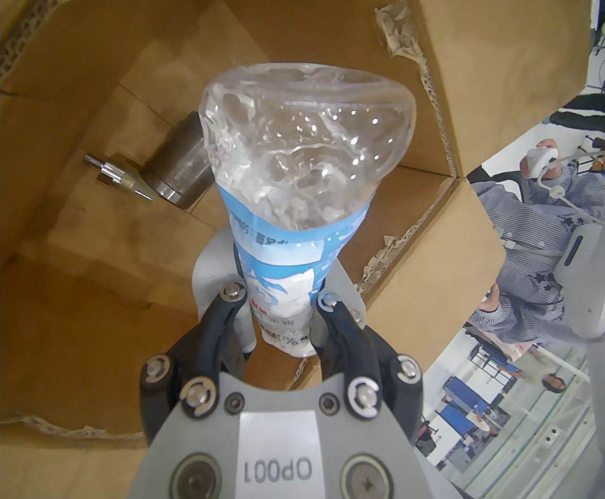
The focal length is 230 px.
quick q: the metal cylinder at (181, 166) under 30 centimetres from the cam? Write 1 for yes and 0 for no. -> 1
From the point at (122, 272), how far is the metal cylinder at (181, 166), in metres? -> 0.141
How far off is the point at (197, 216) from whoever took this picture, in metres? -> 0.253
